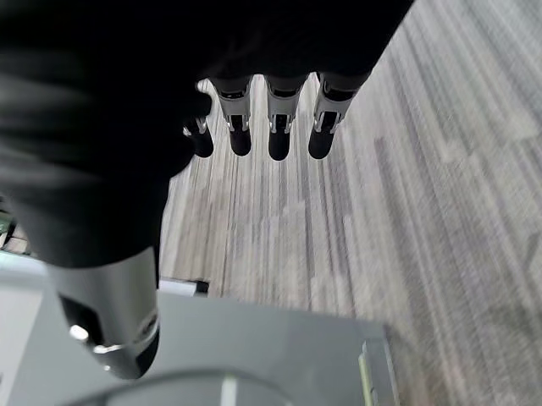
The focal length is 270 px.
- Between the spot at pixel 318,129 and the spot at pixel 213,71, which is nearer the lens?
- The spot at pixel 213,71.
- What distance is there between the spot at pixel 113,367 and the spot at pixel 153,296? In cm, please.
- Roughly 2 cm.
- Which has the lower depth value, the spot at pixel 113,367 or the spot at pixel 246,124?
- The spot at pixel 113,367.
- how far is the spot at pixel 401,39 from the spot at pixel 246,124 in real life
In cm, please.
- Roughly 71 cm.
